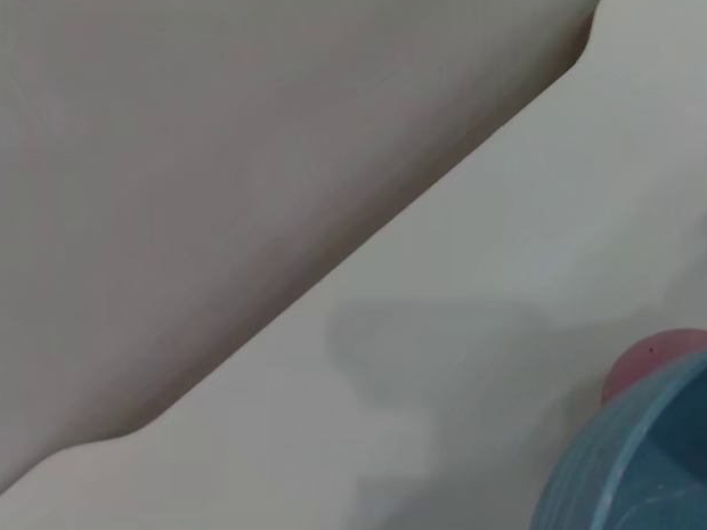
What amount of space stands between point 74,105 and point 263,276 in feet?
0.535

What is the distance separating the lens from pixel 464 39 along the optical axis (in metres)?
0.367

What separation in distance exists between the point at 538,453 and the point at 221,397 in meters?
0.156

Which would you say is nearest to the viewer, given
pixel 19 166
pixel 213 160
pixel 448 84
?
pixel 19 166

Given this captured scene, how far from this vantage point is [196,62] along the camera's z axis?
266 millimetres

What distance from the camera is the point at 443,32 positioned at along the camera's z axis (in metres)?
0.351

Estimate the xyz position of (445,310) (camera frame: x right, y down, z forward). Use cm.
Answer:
(4.6, 2.3, 34.8)

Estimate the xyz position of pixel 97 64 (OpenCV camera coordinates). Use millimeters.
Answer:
(-88, -69, 240)

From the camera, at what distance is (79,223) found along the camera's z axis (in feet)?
0.920

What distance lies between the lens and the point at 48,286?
292mm

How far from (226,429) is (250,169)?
0.129m

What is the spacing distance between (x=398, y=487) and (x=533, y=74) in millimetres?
264

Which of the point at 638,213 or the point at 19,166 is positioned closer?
the point at 19,166

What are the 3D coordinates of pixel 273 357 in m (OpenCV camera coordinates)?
(-0.041, 0.048, 0.357)

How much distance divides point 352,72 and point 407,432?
17.1cm

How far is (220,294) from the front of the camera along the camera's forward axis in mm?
373

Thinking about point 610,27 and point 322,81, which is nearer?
point 322,81

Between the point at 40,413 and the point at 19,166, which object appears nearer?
the point at 19,166

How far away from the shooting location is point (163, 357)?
376 mm

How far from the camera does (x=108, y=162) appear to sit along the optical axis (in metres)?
0.270

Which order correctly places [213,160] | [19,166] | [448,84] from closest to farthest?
[19,166], [213,160], [448,84]

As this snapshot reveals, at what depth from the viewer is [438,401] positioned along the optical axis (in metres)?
0.329

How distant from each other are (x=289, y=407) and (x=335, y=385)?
0.025m
